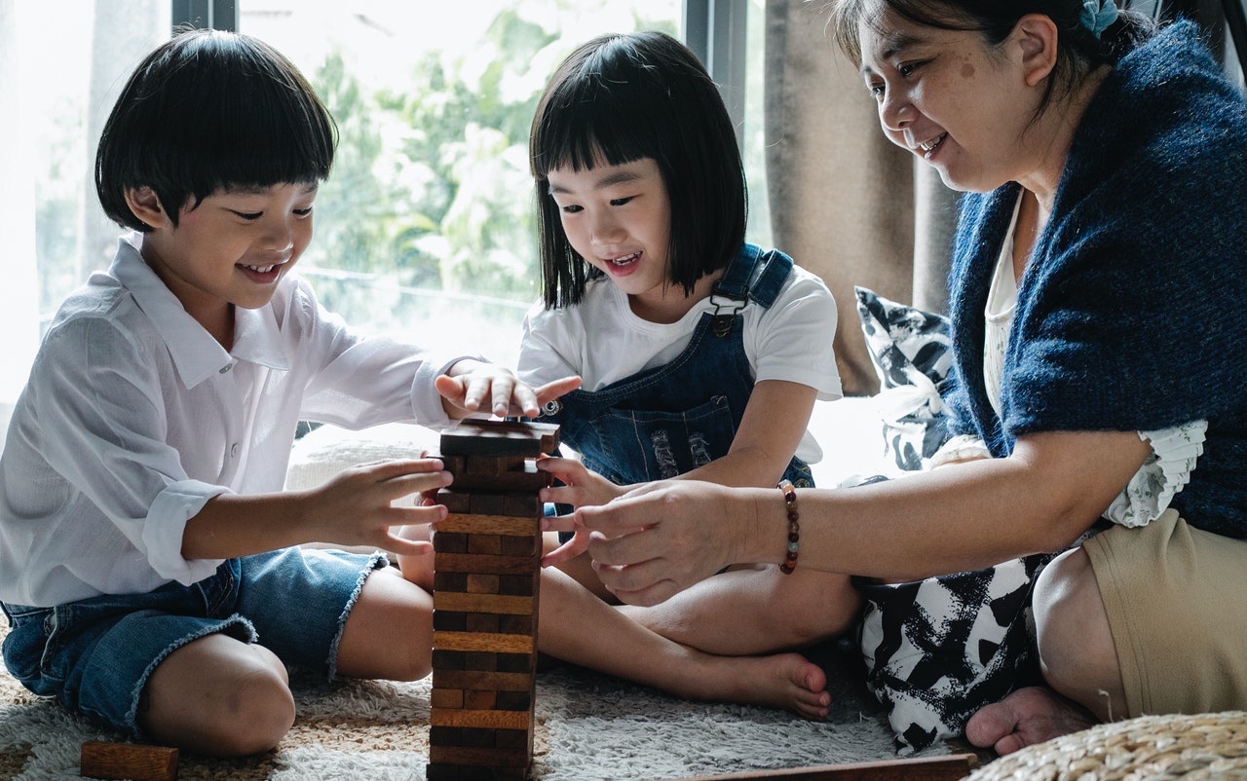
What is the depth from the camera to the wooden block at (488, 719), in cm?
99.6
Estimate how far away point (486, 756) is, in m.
1.00
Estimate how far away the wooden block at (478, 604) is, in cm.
98.1
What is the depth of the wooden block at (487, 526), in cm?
97.1
